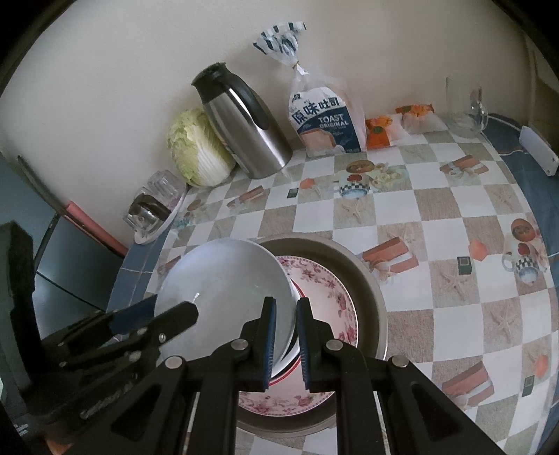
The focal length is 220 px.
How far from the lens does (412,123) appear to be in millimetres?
326

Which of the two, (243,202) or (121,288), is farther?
(121,288)

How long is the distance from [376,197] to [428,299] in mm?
176

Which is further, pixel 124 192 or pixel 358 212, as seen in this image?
pixel 124 192

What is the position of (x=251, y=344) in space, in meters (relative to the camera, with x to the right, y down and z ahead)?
(-0.013, 0.040, 0.081)

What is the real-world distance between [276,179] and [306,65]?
26.2 cm

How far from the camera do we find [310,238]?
25.1 cm

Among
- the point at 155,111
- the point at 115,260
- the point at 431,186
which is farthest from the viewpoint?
the point at 115,260

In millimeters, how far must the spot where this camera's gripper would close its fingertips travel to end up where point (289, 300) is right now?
10

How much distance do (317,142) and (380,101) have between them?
19.5 cm

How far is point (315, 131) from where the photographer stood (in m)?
0.365

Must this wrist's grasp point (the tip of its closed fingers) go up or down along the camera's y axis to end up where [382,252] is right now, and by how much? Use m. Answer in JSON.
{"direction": "up", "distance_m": 0.029}

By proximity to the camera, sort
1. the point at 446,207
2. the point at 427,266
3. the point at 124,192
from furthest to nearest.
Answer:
the point at 124,192 > the point at 446,207 > the point at 427,266

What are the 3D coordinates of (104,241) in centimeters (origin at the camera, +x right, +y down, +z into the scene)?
(-135.1, -3.8, 120.5)

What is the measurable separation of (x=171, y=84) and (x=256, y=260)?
1.849 ft

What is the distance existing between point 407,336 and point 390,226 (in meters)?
0.151

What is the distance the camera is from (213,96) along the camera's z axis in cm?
32.5

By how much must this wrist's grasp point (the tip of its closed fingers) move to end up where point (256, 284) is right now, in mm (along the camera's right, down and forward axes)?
(-22, -8, 34)

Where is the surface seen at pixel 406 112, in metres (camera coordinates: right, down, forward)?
(0.260, -0.284, 0.332)

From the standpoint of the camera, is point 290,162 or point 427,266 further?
point 290,162

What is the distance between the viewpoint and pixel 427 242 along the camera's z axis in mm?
239

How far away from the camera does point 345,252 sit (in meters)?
0.224

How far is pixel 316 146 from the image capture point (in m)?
0.400

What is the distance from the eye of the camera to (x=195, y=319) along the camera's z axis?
13.7 cm

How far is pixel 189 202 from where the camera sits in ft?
1.897

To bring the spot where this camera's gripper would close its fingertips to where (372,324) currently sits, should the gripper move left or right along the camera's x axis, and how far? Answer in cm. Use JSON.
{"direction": "right", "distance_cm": 8.1}

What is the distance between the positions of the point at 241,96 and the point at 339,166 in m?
0.222
